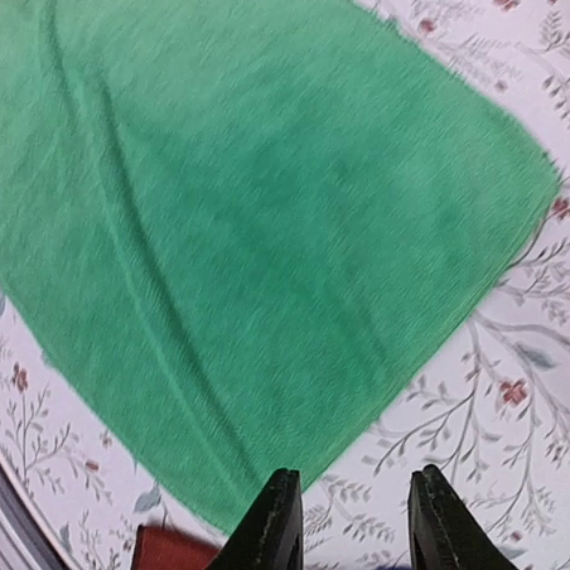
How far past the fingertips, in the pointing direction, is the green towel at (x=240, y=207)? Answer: ~155 mm
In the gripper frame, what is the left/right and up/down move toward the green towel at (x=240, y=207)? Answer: 60 mm left and 19 mm up
